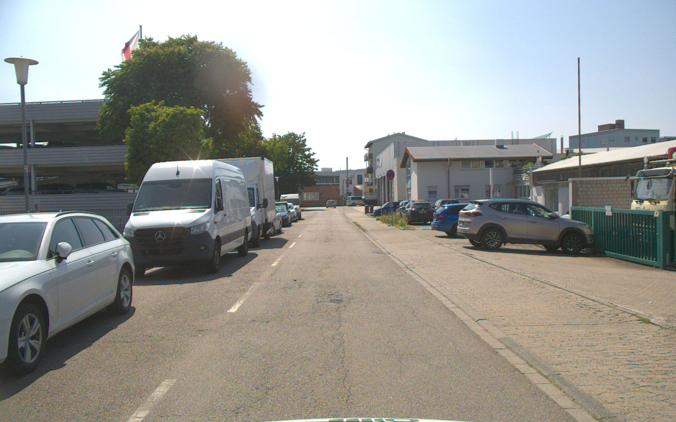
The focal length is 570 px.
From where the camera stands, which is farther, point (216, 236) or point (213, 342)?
point (216, 236)

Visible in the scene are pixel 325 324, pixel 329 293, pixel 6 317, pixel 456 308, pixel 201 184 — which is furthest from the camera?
pixel 201 184

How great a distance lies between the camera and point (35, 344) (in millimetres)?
5373

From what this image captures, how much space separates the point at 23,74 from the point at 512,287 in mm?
11009

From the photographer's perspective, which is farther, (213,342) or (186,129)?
(186,129)

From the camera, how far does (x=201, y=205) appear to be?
13307 mm

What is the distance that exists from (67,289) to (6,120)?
41.1 metres

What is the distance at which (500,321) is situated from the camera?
25.3 ft

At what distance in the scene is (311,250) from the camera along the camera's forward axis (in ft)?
63.9

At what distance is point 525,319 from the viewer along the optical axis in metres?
7.79

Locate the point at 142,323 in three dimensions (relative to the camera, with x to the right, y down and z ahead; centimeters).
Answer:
(-290, 158, 818)

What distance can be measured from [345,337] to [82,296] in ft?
10.2

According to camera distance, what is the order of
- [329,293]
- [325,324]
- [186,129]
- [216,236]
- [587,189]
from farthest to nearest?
[186,129] → [587,189] → [216,236] → [329,293] → [325,324]

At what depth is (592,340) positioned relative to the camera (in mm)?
6584

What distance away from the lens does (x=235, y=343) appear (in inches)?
270

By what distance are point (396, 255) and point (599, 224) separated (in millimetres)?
7079

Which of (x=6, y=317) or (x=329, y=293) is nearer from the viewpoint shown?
(x=6, y=317)

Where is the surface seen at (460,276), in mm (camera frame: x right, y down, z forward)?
(2524, 1425, 12258)

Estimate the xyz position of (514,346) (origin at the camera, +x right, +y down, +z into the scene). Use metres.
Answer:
(1.94, 1.50, 6.44)

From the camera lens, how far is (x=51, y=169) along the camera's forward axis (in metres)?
40.8

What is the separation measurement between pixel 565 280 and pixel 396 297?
3.95 m

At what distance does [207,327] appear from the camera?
305 inches

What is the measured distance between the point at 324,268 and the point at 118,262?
6.99 meters
